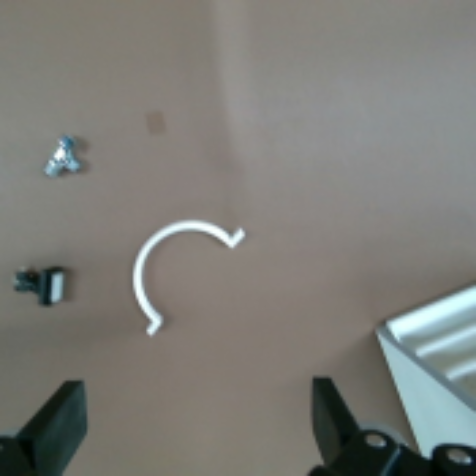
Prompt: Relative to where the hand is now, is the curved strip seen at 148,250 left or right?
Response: left

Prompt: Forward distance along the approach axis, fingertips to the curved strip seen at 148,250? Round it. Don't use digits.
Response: fifteen inches

